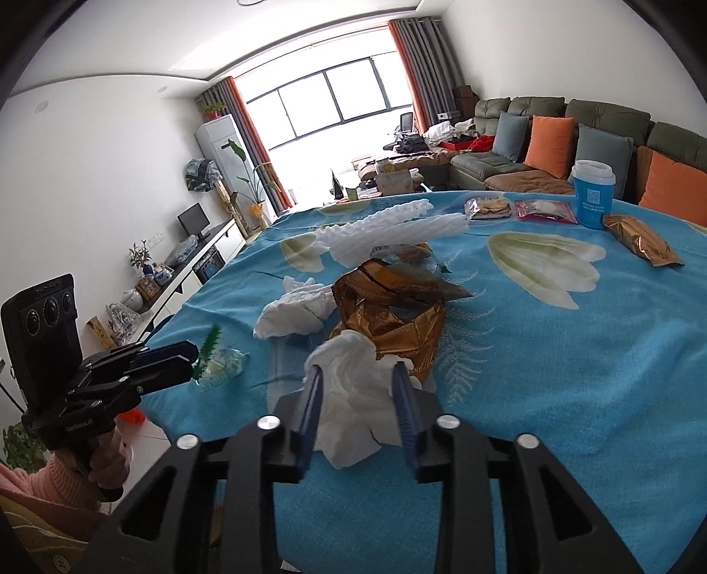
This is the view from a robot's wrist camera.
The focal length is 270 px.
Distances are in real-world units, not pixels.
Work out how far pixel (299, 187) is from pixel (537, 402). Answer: Around 469.5 cm, point to point.
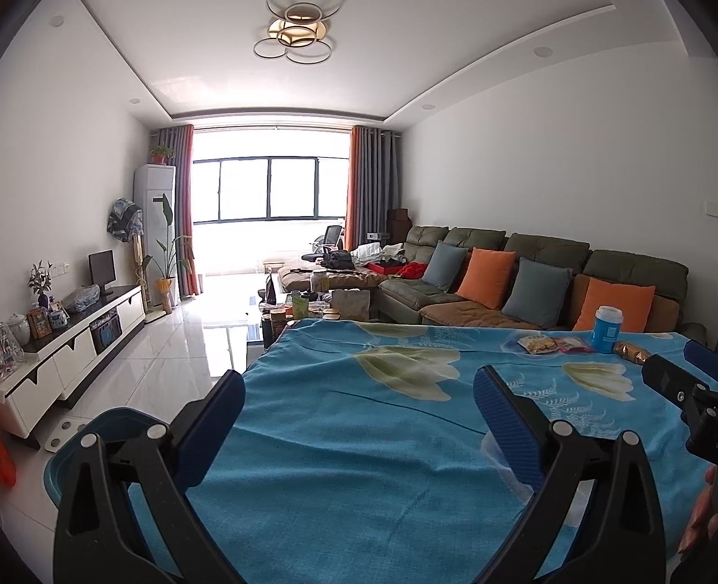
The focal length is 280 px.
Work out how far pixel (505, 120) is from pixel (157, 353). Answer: Around 342.0 cm, point to point.
